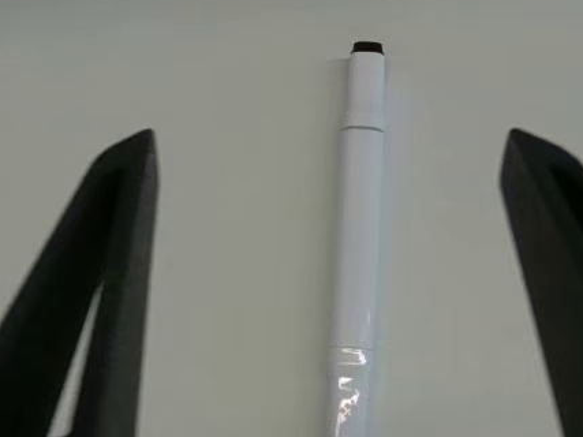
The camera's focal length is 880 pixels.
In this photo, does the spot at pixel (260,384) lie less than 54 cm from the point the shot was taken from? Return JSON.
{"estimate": true}

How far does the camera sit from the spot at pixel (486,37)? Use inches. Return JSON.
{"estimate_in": 14.3}

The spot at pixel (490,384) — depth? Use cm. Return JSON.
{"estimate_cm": 31.5}

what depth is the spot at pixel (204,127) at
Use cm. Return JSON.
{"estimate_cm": 35.5}

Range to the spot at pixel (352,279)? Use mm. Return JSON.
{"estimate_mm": 329}

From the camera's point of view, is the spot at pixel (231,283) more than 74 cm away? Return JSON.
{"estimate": false}

